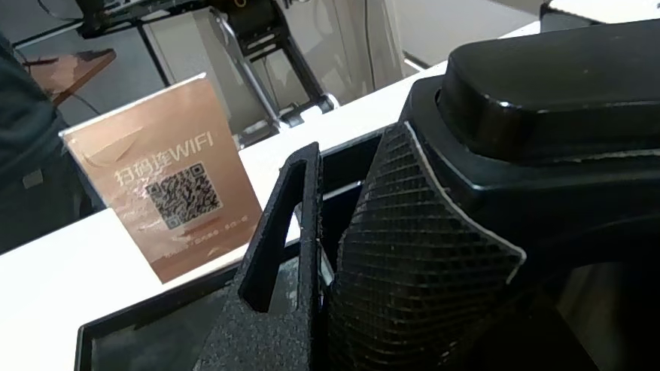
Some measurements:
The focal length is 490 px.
The sign @ (168, 177) sits 35.6 cm from the camera.
The spot at (328, 55) sits 176.5 cm from the camera.
The spot at (100, 343) sits 36.3 cm from the camera.
